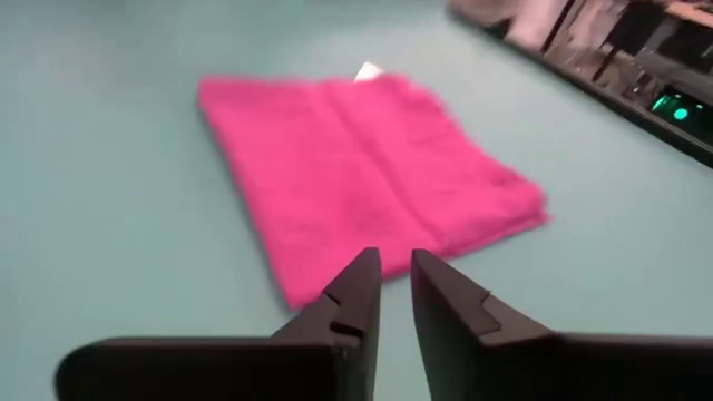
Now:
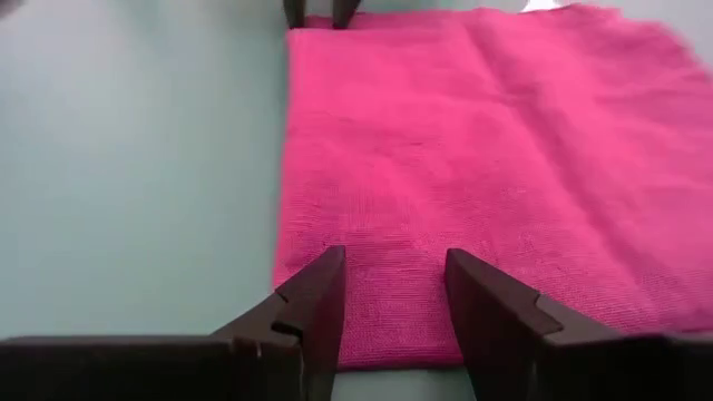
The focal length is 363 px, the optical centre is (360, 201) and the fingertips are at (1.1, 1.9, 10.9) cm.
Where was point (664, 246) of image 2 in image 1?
[443, 219]
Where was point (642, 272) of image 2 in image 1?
[434, 232]
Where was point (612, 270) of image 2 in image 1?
[421, 234]
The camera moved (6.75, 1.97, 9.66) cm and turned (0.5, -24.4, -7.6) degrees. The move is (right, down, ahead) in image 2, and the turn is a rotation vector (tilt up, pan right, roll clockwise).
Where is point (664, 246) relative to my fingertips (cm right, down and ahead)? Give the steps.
Same point in image 1: (443, 219)
Lens distortion: small, but the point shifts too little to triangulate reliably
Depth by eye ≈ 12.2 cm
Right of the camera ≈ 10.4 cm
Down from the camera ≈ 1.6 cm
Offset = (right, down, depth) - fingertips = (10.4, 1.6, 12.2) - (1.1, 1.9, 10.9) = (9.3, -0.3, 1.3) cm
Between the fingers? no
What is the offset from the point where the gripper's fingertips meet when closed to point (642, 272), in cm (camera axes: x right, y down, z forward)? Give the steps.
Same point in image 1: (434, 232)
Lens distortion: small, but the point shifts too little to triangulate reliably
Depth by eye ≈ 11.6 cm
Right of the camera = (x - centre x) * depth / focal length = (642 - 360) * 11.6 / 363 = 9.0 cm
Down from the camera = (y - centre y) * depth / focal length = (272 - 201) * 11.6 / 363 = 2.3 cm
Offset = (right, down, depth) - fingertips = (9.0, 2.3, 11.6) - (1.1, 1.9, 10.9) = (7.9, 0.4, 0.7) cm
Between the fingers? no
